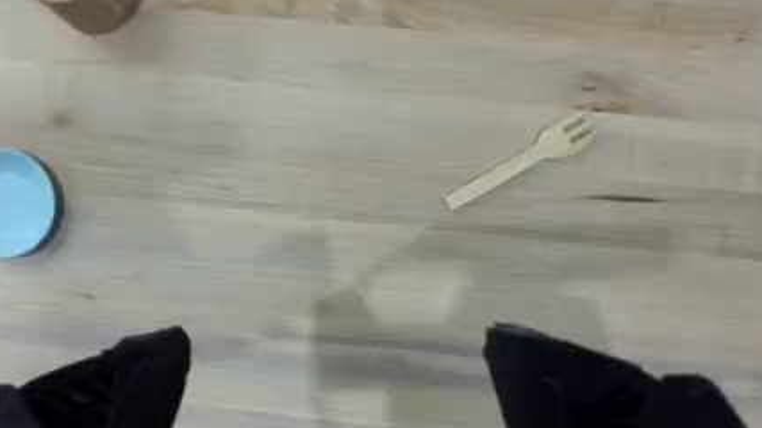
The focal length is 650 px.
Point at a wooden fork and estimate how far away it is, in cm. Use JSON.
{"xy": [564, 138], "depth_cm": 45.3}
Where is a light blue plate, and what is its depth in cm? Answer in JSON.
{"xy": [0, 193], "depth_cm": 47.5}
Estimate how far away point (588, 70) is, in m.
0.45
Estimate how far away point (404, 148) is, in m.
0.46
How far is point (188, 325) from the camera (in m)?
0.48
